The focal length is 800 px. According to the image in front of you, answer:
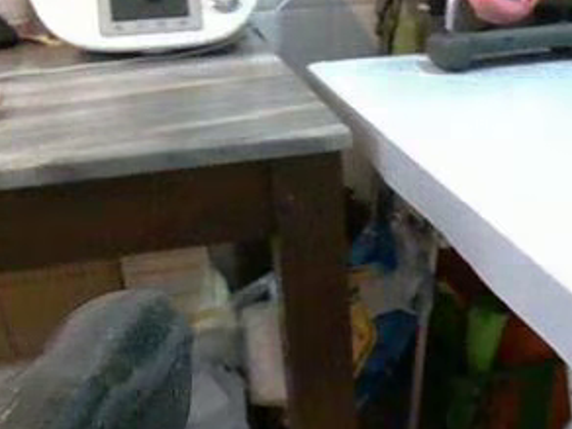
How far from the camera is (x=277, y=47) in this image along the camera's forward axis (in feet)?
4.45

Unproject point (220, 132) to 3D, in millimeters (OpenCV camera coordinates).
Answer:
(-51, -66, 676)

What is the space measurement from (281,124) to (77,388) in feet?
2.04

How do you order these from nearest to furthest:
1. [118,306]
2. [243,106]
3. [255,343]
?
[118,306]
[243,106]
[255,343]

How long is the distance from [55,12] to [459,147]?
58.2 centimetres

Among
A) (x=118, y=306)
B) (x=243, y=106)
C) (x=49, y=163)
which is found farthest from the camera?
(x=243, y=106)

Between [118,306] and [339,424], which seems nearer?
[118,306]

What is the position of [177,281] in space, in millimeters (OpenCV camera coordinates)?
(-159, 101, 1216)

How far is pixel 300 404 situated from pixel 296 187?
0.23 m

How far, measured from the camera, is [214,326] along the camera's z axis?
1.20 m

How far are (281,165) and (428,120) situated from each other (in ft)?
0.43

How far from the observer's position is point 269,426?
121.7 cm

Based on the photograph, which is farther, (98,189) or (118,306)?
(98,189)

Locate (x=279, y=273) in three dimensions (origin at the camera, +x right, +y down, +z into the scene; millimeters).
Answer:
(-5, 54, 729)

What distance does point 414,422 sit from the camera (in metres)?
1.23

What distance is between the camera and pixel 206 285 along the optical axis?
1242 mm

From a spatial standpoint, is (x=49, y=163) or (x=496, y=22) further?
(x=496, y=22)

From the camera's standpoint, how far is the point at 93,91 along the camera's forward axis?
2.817 feet

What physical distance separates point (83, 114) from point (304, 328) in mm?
280

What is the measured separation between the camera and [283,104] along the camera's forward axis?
29.61 inches

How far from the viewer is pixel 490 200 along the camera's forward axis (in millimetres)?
483

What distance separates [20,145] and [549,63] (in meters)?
0.56

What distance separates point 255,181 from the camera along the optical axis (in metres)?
0.68
